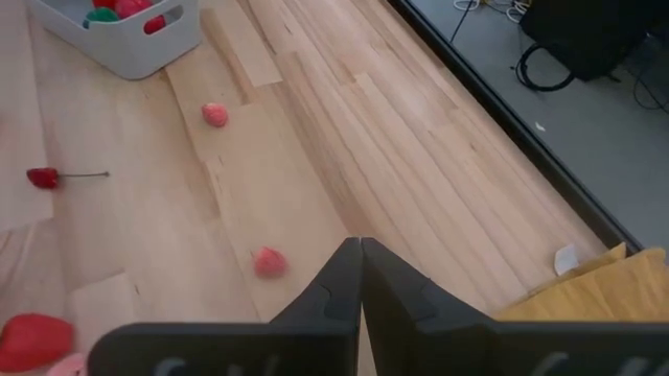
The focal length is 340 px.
Q1. What's the distance to the point at [313, 229] from the camera position?
A1. 34.9 cm

Q2. The point at [136, 216]: more than 70 cm from the lens or not?
A2. no

Q3. Which is the closer of the two, the point at [524, 90] or the point at [352, 73]?
A3. the point at [352, 73]

Q4. What is the distance between the camera and the point at [423, 291]?
A4. 6.9 cm

Q5. Please estimate how far the point at [524, 90] lies from the point at [328, 27].
A5. 178.0 cm

Q6. For the point at [613, 121] and the point at [328, 27], whose distance to the camera is larger?
A6. the point at [613, 121]

Q7. What is the distance between the point at [352, 73] and the point at [613, 121], measured point to point?
A7. 208.5 cm

